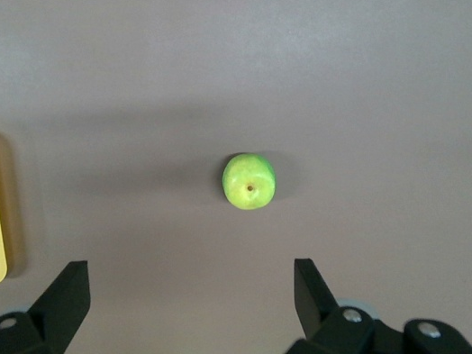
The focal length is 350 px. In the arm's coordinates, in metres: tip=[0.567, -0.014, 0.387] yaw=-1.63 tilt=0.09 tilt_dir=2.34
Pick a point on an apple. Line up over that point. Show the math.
Apple: at (249, 181)
Spot straight below the gripper: (220, 131)
Gap right in the picture ≈ 0.042 m
Gap up in the picture ≈ -0.061 m
Picture right, in the arm's axes = (cos(yaw), sin(yaw)) = (cos(-1.63), sin(-1.63)) = (-0.059, -0.998)
Picture up, in the arm's axes = (-sin(yaw), cos(yaw)) = (0.998, -0.059)
Move = gap right · picture right + gap up · picture up = 0.042 · (-0.059, -0.998) + (-0.061) · (0.998, -0.059) = (-0.063, -0.038) m
Goal = tip + move = (0.567, -0.014) + (-0.063, -0.038) = (0.504, -0.052) m
Distance to move = √((-0.063)² + (-0.038)²) = 0.074 m
Lined up before moving (within 0.02 m)? 0.074 ≥ 0.02, so no
